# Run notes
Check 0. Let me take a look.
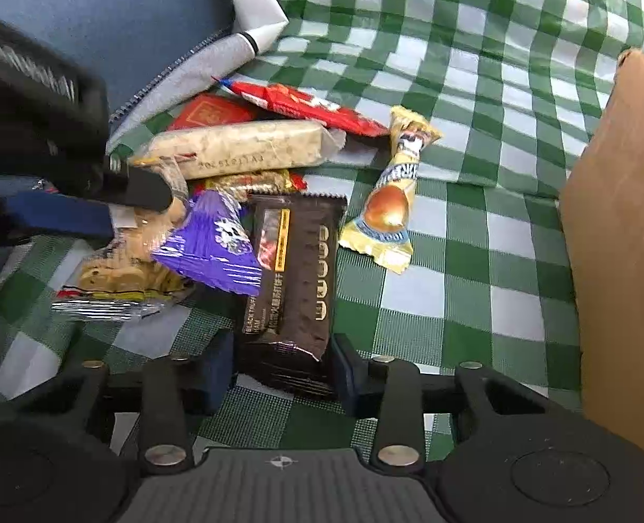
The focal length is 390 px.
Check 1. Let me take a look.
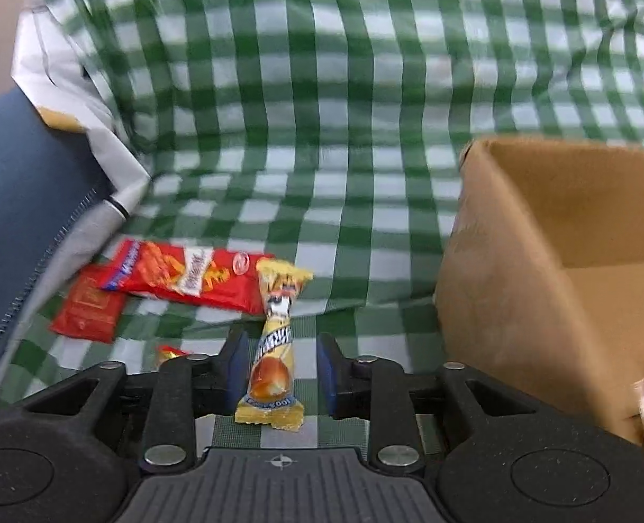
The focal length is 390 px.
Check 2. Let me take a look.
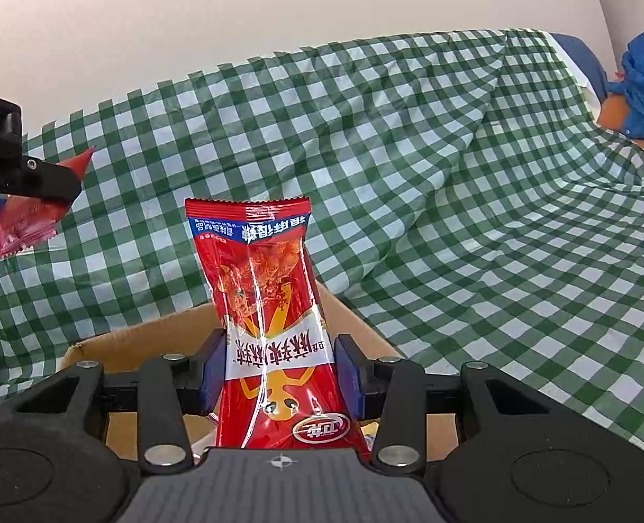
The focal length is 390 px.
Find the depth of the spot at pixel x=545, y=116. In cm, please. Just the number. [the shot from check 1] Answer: 42.1
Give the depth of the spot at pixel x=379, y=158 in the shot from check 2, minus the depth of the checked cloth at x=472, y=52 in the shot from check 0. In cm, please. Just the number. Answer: 33.7
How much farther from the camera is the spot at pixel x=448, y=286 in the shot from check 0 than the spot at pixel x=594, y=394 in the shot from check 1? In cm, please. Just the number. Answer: 11.7
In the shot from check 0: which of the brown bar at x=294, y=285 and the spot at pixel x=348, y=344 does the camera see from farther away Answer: brown bar at x=294, y=285
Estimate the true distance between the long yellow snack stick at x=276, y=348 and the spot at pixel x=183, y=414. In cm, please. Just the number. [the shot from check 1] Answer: 16.8
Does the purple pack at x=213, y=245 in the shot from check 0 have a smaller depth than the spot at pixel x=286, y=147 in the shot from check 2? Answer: Yes.
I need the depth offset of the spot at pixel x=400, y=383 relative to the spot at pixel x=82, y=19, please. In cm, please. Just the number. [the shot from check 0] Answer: -10.2
